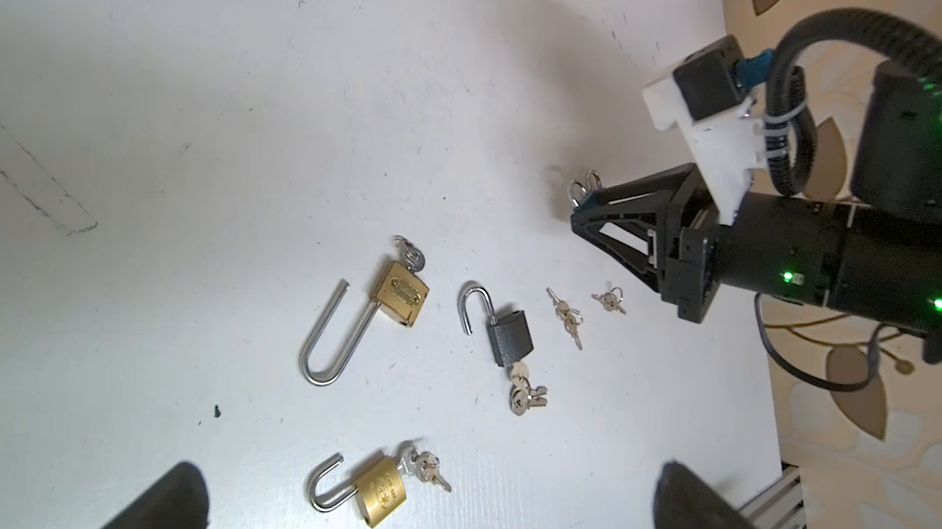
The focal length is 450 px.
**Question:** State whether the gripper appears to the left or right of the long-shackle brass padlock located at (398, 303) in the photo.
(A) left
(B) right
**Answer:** B

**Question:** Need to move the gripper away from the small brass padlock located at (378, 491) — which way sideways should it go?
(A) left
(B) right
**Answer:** B

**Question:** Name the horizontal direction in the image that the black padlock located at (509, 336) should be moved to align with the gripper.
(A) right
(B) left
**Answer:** B

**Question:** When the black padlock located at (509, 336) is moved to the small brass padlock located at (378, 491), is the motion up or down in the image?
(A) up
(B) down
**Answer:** B

